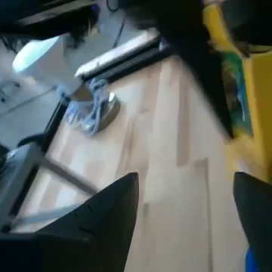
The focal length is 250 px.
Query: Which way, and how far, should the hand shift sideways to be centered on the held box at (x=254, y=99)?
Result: Right by 2 cm.
